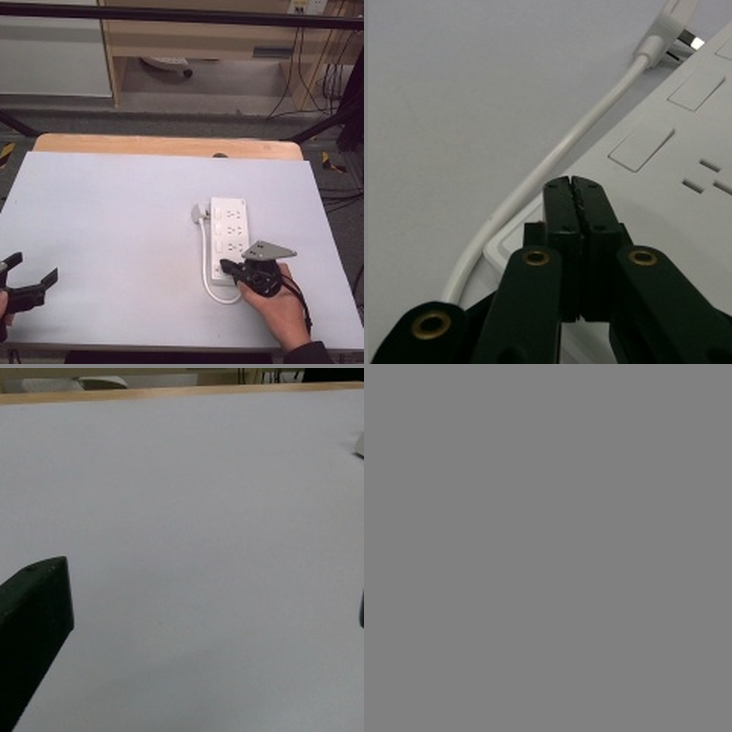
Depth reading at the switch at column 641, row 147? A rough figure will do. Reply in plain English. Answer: The scene depth at the switch at column 641, row 147 is 0.14 metres.
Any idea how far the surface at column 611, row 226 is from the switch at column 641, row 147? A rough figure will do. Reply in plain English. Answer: In the real scene, the surface at column 611, row 226 and the switch at column 641, row 147 are separated by 0.07 metres, point to point.
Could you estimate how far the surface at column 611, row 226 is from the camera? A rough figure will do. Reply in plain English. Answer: The distance between the lens and the surface at column 611, row 226 is 0.08 metres.
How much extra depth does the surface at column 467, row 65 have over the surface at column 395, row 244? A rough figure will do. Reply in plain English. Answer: Relative to the camera, the surface at column 467, row 65 is deeper than the surface at column 395, row 244 by 0.08 metres.
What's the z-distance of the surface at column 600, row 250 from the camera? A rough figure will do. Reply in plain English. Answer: From where the picture was taken, the surface at column 600, row 250 is about 0.07 metres away.
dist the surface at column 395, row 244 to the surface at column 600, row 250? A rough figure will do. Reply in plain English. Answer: The surface at column 395, row 244 and the surface at column 600, row 250 are 0.11 metres apart.
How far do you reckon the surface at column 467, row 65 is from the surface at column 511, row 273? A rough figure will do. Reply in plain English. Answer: The estimated distance from the surface at column 511, row 273 to the surface at column 467, row 65 is 0.20 metres.
